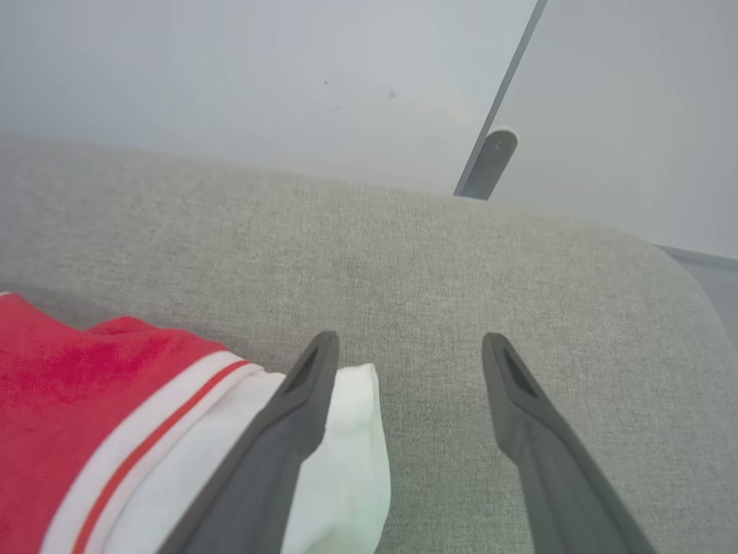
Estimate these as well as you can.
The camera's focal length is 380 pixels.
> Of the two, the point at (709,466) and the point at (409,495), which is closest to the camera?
The point at (409,495).
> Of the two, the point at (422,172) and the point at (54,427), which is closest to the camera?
The point at (54,427).
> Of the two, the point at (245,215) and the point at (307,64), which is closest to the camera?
The point at (245,215).
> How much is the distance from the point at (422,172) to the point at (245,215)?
28.8 centimeters.
